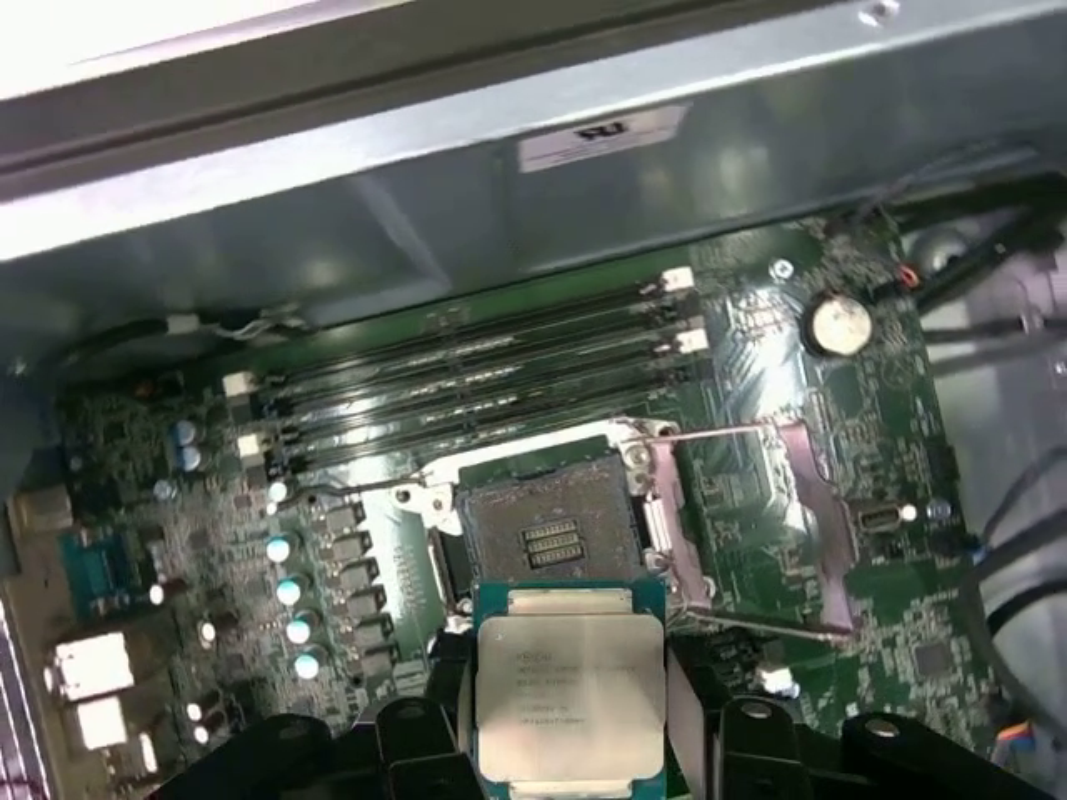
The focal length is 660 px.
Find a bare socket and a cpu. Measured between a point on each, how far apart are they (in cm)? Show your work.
Bare socket: pixel (549, 535), depth ≈ 23.0 cm
Cpu: pixel (569, 684), depth ≈ 14.5 cm
Difference across the image ≈ 1.7 cm
Depth difference = 23.0 − 14.5 = 8.5 cm
Straight-line distance = √(difference across the image² + depth difference²) = √(1.7² + 8.5²) = 8.7 cm
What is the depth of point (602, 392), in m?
0.227
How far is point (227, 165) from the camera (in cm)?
8.1
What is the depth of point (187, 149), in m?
0.081
